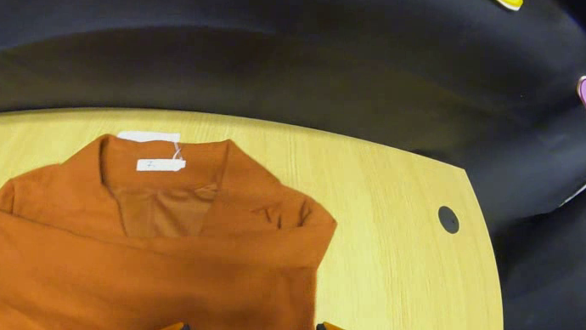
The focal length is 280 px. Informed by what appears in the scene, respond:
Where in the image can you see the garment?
[143, 284]

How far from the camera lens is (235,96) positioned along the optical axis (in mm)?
306

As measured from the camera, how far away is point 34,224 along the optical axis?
0.181 meters

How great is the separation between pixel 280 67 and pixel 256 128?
0.103 m

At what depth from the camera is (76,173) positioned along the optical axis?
230 millimetres

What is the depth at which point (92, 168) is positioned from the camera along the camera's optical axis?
0.239 meters

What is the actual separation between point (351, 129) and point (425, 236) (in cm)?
19.6

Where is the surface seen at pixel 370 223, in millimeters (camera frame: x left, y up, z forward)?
(-95, -76, 312)

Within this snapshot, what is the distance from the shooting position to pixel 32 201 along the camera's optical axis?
195mm

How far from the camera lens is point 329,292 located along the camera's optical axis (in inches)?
9.51

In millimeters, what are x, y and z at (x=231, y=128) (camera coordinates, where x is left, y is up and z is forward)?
(74, 52, 327)

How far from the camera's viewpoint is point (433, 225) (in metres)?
0.357

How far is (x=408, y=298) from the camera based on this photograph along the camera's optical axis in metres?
0.266

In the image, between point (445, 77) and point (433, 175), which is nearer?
point (445, 77)

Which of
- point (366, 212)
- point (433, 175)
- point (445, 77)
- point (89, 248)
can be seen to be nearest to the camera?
point (89, 248)

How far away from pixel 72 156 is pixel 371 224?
0.368 metres

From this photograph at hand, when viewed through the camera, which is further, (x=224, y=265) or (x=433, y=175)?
(x=433, y=175)

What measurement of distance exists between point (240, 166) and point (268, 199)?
53 millimetres
